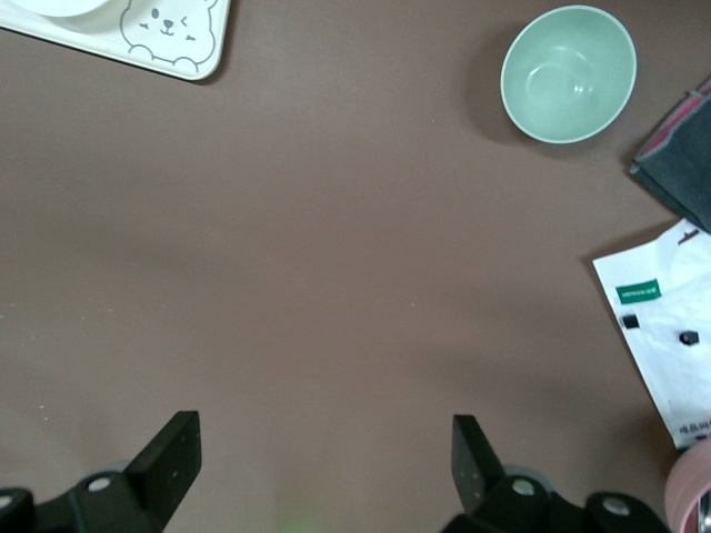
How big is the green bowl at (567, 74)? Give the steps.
Real size ≈ 12.1 cm
Edge pixels: (523, 29), (613, 119)
Size in pixels = √((613 − 523)² + (119 − 29)²) = 127 px
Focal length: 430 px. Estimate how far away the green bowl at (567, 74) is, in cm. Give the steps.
Distance = focal length × real size ÷ size in pixels = 430 × 12.1 ÷ 127 = 41.0 cm
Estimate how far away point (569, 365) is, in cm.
51.9
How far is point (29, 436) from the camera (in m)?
0.660
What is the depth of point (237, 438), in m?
0.608
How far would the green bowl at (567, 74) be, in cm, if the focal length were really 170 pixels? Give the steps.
Distance = focal length × real size ÷ size in pixels = 170 × 12.1 ÷ 127 = 16.2 cm
